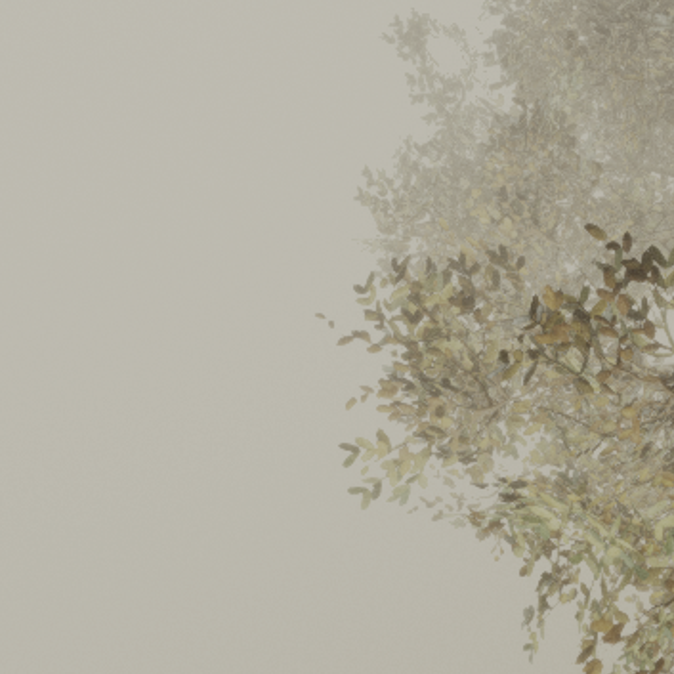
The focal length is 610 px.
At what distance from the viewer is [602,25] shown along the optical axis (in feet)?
17.3

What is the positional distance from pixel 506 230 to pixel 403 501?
8.44ft

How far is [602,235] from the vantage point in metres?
3.04

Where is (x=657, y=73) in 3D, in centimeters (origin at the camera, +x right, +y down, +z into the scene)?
(318, -260, 565)

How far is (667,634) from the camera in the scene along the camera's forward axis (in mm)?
3488

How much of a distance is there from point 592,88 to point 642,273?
6.04 m

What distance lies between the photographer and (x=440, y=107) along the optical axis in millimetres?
9101

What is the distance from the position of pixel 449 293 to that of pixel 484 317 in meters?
0.69

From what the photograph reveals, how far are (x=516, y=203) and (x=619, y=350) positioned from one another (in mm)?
2760

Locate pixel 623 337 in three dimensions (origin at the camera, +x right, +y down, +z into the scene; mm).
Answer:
(1659, 1, 3290)

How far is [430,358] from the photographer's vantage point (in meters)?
4.33

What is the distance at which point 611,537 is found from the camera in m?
3.32

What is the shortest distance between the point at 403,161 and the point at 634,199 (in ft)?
12.6

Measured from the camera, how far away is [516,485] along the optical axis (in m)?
3.87

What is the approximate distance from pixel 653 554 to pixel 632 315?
2648 millimetres

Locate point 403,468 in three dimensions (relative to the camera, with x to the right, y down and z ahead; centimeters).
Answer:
(48, 90, 412)

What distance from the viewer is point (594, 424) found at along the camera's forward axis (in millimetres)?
3673
